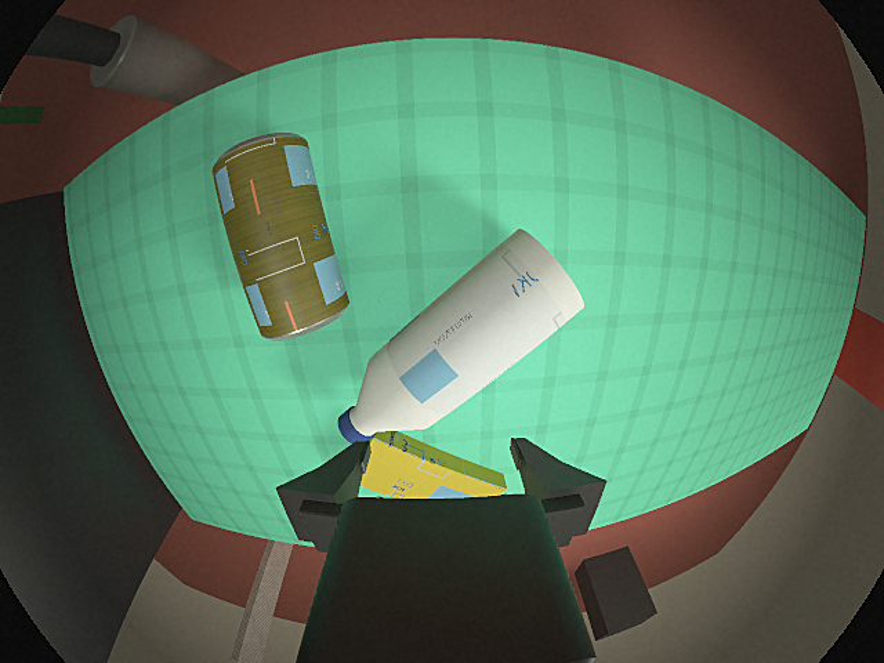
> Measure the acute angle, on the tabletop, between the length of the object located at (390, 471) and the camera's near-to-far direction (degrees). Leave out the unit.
53
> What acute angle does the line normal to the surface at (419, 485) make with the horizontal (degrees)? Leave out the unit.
90
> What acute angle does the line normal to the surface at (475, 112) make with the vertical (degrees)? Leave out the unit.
0
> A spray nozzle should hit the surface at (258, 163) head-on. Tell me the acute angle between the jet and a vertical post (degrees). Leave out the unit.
25
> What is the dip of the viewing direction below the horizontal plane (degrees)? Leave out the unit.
67
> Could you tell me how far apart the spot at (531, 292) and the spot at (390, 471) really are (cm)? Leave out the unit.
20.9
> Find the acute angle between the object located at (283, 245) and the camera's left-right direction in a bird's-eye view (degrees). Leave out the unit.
78
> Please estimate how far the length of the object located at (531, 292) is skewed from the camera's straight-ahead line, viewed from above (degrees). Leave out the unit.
53
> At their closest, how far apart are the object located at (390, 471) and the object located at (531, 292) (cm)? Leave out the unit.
0.9
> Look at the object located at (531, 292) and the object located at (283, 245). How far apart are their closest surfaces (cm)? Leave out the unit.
3.6
